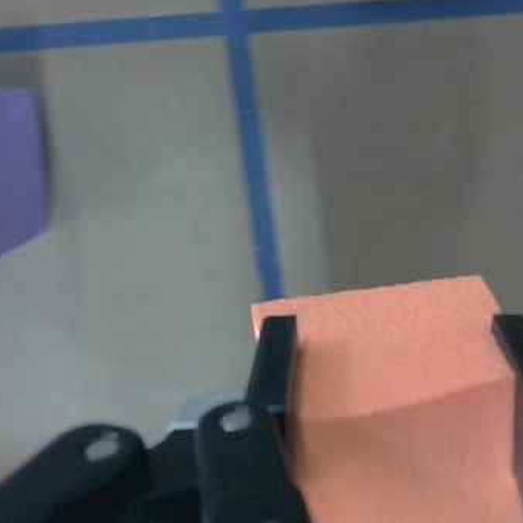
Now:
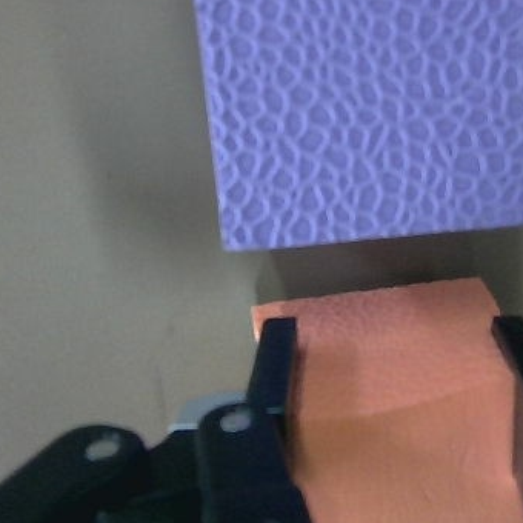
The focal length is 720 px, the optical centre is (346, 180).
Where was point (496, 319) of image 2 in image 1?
on the gripper
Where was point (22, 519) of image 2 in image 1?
on the gripper
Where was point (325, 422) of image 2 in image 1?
moved
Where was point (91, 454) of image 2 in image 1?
on the gripper
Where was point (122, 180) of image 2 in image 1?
out of view
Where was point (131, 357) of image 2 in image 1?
out of view
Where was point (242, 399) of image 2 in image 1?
on the gripper
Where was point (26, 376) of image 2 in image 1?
out of view
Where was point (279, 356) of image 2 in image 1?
on the gripper
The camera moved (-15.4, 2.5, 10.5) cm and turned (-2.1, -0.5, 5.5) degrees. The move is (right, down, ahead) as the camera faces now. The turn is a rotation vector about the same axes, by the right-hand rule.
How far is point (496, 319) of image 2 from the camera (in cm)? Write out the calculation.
Same point in image 1: it moves with the camera, so can't triangulate
Depth ~ 14.9 cm
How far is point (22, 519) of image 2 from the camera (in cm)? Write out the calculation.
Same point in image 1: it moves with the camera, so can't triangulate
Depth ~ 8.8 cm
